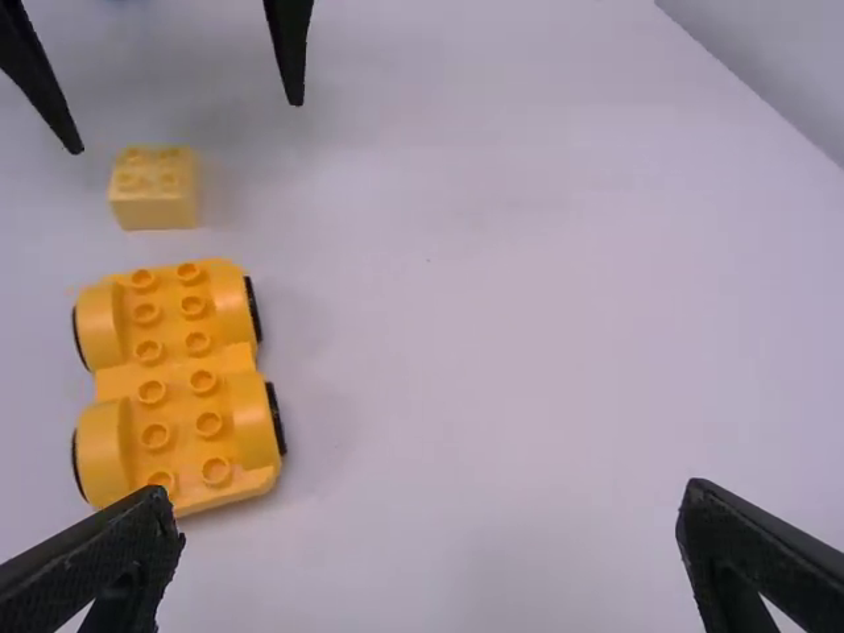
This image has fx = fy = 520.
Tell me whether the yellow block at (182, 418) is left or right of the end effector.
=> left
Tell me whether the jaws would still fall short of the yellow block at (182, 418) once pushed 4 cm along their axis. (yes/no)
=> Yes
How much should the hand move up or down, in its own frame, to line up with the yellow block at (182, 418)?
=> 2.9 cm down
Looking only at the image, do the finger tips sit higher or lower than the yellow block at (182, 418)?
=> Lower
